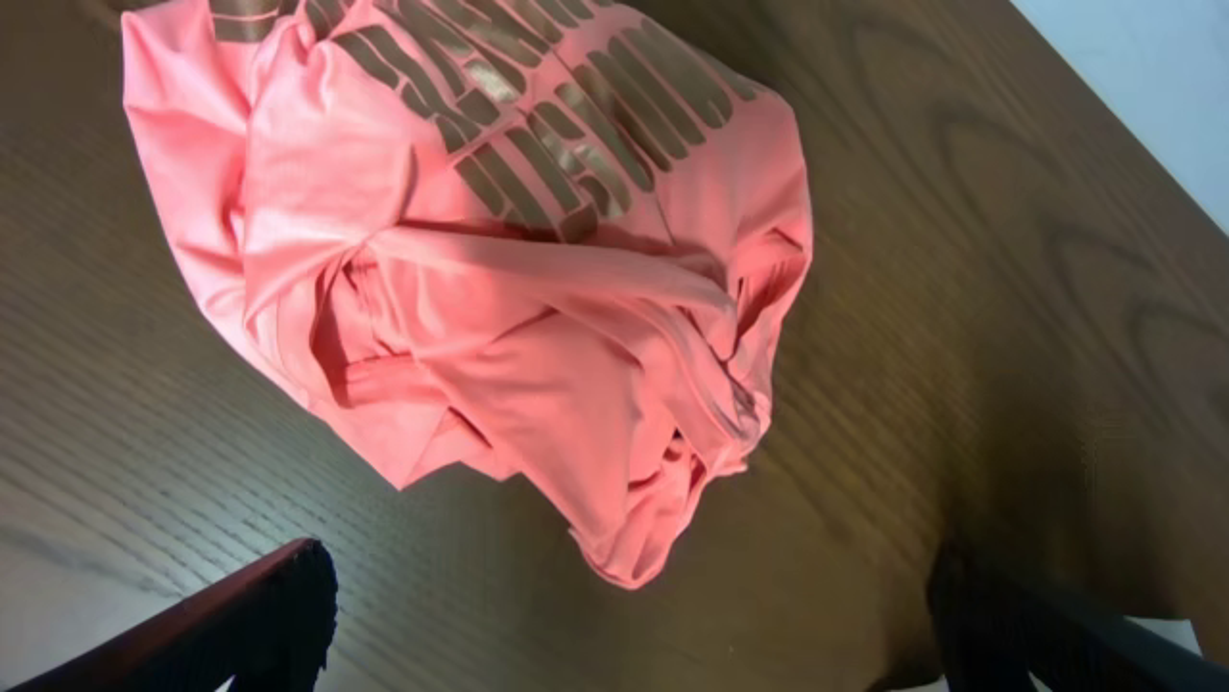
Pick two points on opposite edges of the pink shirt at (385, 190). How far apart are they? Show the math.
Physical size ≈ 30.6 cm
Edge pixels: (125, 75), (771, 362)
Apparent size = √((771 - 125)² + (362 - 75)²) = 707 px
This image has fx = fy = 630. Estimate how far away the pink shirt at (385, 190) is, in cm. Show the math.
Distance = focal length · physical size / apparent size = 630 · 30.6 / 707 = 27.3 cm
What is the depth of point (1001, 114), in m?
0.397
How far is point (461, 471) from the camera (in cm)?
29.8
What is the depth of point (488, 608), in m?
0.301
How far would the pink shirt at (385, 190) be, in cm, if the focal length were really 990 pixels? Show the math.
Distance = focal length · physical size / apparent size = 990 · 30.6 / 707 = 42.8 cm
